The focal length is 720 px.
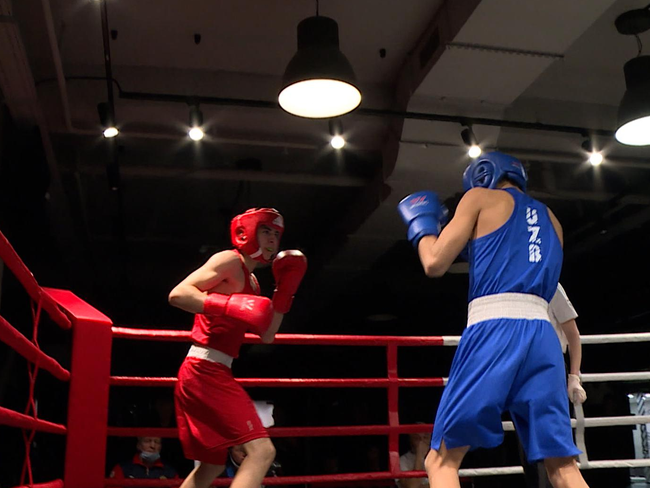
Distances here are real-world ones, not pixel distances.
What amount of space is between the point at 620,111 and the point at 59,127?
354 cm

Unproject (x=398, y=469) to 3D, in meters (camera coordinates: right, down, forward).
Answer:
(0.28, 0.86, 2.76)

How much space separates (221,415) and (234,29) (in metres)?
2.94

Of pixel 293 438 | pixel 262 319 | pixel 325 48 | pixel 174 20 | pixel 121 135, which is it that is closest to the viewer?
pixel 262 319

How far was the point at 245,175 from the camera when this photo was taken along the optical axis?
5.96m

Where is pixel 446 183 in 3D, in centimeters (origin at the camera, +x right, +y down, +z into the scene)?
(91, -46, 548)

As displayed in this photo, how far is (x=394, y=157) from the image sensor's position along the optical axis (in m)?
5.17

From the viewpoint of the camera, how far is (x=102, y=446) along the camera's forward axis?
241 centimetres

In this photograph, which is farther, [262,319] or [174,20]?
[174,20]

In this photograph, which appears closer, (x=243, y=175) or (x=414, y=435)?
(x=414, y=435)

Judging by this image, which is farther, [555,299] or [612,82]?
[612,82]

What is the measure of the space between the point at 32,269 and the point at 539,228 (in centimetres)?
468

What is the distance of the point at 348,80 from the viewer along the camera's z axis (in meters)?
3.37

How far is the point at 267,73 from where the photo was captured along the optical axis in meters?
4.91

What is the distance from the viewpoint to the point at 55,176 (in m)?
5.69

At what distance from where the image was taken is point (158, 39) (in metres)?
4.49

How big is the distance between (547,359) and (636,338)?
1597 mm

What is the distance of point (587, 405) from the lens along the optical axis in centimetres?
854

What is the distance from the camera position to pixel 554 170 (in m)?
6.31

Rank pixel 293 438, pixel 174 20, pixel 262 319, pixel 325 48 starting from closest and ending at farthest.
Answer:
pixel 262 319
pixel 325 48
pixel 174 20
pixel 293 438

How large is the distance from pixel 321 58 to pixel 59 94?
223 cm

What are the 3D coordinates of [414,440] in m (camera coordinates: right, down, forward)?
(0.48, 1.05, 3.89)

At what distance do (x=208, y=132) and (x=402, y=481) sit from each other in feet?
9.76
